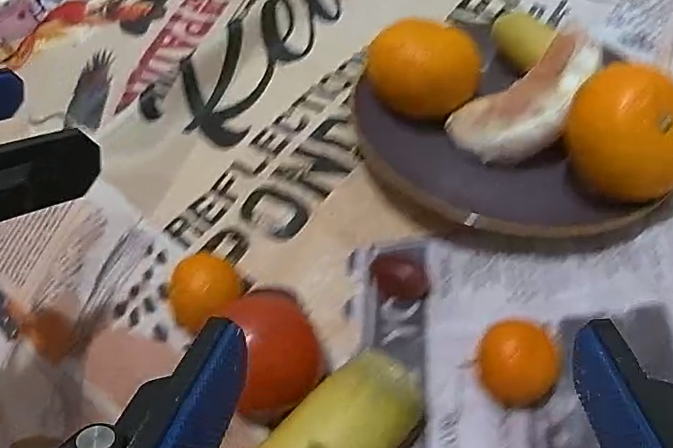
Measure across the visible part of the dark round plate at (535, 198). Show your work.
Real size ≈ 14.4 cm
Opposite edges: (357, 133), (629, 223)
Size in pixels = √((629 − 357)² + (223 − 133)²) = 287 px
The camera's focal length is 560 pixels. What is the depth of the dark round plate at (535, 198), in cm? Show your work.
Distance from the camera = focal length × real size / size in pixels = 560 × 14.4 / 287 = 28.1 cm
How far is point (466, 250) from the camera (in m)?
0.264
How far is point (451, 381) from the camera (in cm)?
21.8
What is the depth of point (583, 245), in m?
0.259
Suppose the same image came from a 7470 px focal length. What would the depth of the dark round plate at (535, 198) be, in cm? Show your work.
Distance from the camera = focal length × real size / size in pixels = 7470 × 14.4 / 287 = 374.8 cm
